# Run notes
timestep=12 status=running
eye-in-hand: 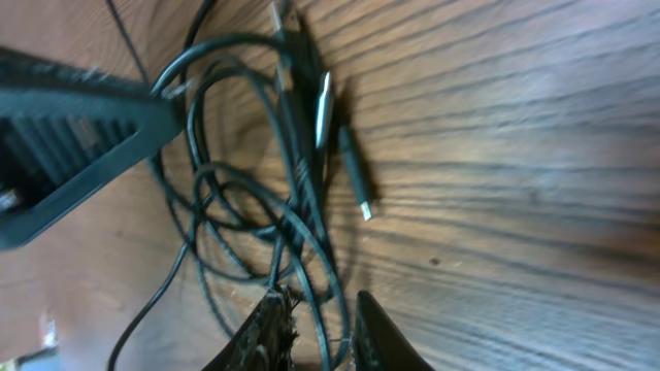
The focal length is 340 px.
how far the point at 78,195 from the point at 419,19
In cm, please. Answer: Around 14.5 centimetres, point to point.
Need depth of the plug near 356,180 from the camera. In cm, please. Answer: That's 14.3 centimetres.
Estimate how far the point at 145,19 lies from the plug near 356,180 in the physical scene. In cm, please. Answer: Estimated: 23.2 centimetres.
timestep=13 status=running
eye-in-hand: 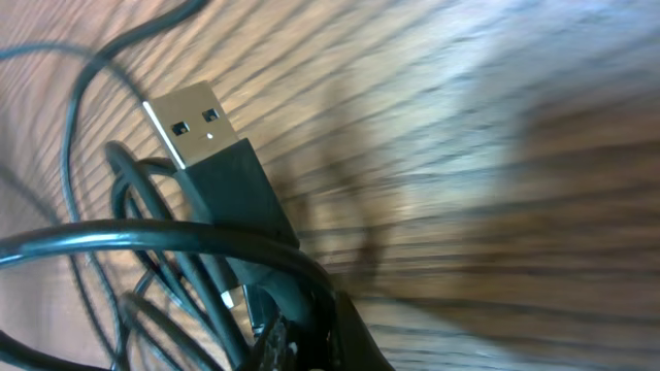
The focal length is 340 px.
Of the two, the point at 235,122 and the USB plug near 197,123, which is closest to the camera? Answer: The USB plug near 197,123 is nearer.
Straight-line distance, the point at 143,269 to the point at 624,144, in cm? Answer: 20.1 centimetres
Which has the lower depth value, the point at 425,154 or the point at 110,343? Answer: The point at 425,154 is in front.
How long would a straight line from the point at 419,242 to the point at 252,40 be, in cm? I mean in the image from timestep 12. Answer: My estimate is 12.1 centimetres.
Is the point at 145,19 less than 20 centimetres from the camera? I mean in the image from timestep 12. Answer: No.
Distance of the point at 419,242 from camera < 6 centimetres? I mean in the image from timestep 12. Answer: No.
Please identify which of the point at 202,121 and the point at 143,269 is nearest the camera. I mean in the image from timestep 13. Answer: That's the point at 202,121.
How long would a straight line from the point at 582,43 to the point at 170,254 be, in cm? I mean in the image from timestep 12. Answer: Somewhere around 30.0 centimetres.
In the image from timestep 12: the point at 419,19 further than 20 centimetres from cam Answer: No.
